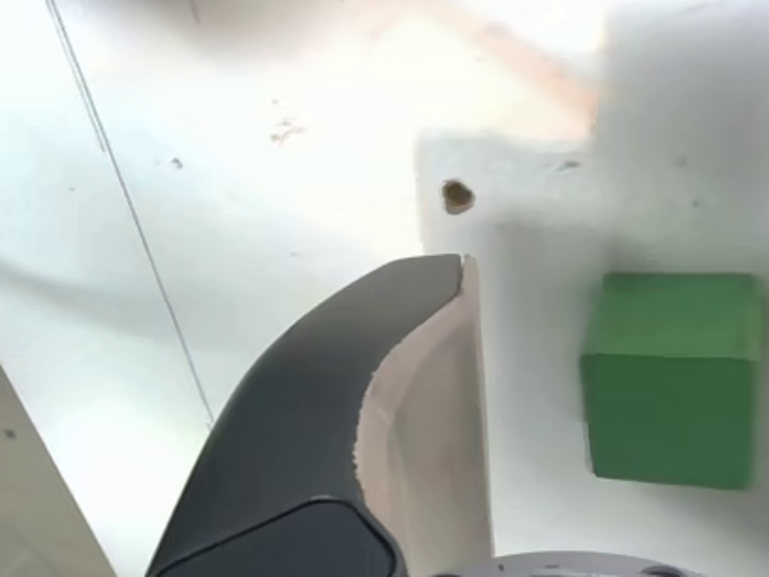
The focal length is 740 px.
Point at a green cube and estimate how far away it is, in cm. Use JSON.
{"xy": [670, 361], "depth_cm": 16.8}
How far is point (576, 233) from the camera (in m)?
0.200
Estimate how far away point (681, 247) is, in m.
0.193
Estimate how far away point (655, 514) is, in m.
0.250
